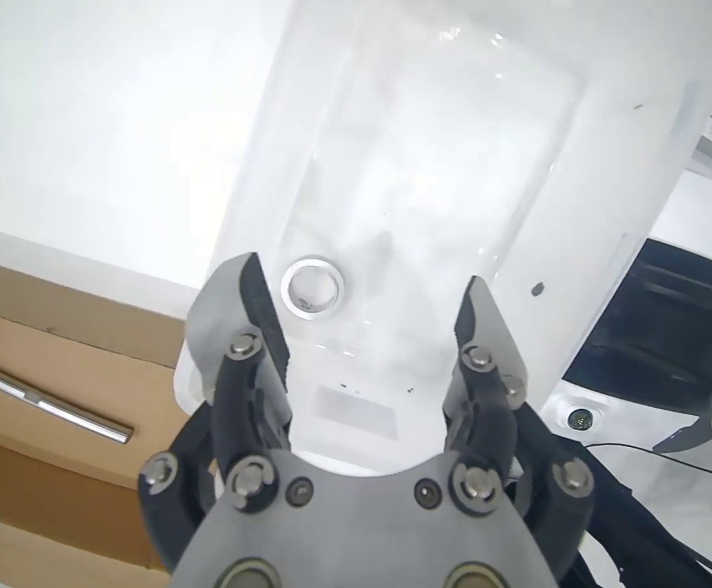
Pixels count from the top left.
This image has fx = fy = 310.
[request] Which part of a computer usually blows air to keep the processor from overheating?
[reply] The cooling fan
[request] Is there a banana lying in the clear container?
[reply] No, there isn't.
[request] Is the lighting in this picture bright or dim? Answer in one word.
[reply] Bright
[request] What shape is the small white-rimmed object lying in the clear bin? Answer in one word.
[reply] Ring
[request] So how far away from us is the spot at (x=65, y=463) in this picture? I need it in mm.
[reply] I'd say 285 mm.
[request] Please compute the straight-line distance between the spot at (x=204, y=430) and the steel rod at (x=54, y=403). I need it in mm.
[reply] The distance is about 301 mm.
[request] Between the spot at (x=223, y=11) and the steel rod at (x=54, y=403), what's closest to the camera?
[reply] The spot at (x=223, y=11) is closer.
